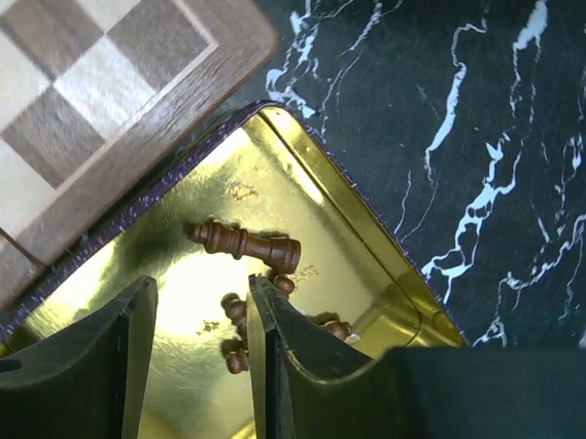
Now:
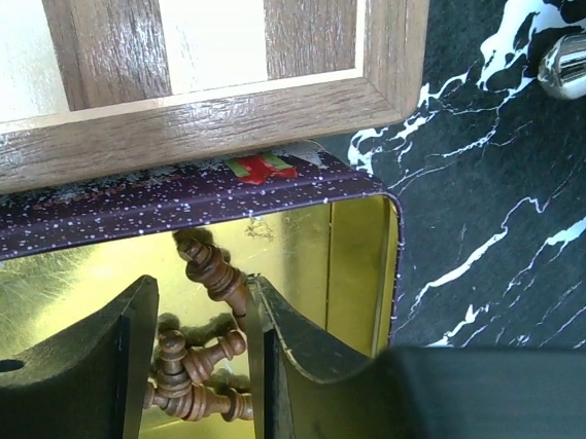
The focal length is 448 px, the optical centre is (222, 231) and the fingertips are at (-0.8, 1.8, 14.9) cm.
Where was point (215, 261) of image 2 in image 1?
[216, 231]
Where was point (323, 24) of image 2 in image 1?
[167, 35]
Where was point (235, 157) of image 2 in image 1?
[178, 152]
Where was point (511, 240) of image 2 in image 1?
[476, 69]
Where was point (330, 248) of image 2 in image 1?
[310, 172]
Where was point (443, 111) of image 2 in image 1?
[322, 21]
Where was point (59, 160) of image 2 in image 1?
[69, 223]
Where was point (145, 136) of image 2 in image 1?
[107, 175]
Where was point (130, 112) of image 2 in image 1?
[89, 167]
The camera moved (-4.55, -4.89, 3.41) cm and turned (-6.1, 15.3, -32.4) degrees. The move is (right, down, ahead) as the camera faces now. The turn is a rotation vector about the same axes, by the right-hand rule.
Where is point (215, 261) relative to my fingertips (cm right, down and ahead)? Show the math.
In image 1: (216, 231)
Lens distortion: small
Corrected for the turn = (216, 231) rotated by (6.1, -15.3, 32.4) degrees = (114, 147)
Disparity in y = 147 - 261 = -114 px
Pixels from centre = 147 - 231 = -84 px
Depth = (focal length · move down - pixels from centre · move ahead) / disparity = (448 · (-4.89) - (-84) · 3.41) / (-114) = (-2190.72 - (-286.44)) / (-114) = -1904.28 / (-114) = 16.7 cm
Right of the camera = (x - centre x) · depth / focal length = (215 - 222) · 16.7 / 448 = -0.3 cm
Down from the camera = (y - centre y) · depth / focal length = (261 - 231) · 16.7 / 448 = 1.1 cm
From the fingertips = (right, down, depth) - fingertips = (-0.3, 1.1, 16.7) - (-0.8, 1.8, 14.9) = (0.5, -0.7, 1.8) cm
Between the fingers? no
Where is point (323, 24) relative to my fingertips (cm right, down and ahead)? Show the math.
In image 1: (167, 35)
Lens distortion: small
Corrected for the turn = (167, 35) rotated by (6.1, -15.3, 32.4) degrees = (181, -65)
Disparity in x = 181 - 323 = -142 px
Pixels from centre = 181 - 222 = -41 px
Depth = (focal length · move right - pixels from centre · move ahead) / disparity = (448 · (-4.55) - (-41) · 3.41) / (-142) = (-2038.4 - (-139.81)) / (-142) = -1898.59 / (-142) = 13.4 cm
Right of the camera = (x - centre x) · depth / focal length = (323 - 222) · 13.4 / 448 = 3.0 cm
Down from the camera = (y - centre y) · depth / focal length = (24 - 231) · 13.4 / 448 = -6.2 cm
From the fingertips = (right, down, depth) - fingertips = (3.0, -6.2, 13.4) - (-0.8, 1.8, 14.9) = (3.8, -8.0, -1.5) cm
Between the fingers? no
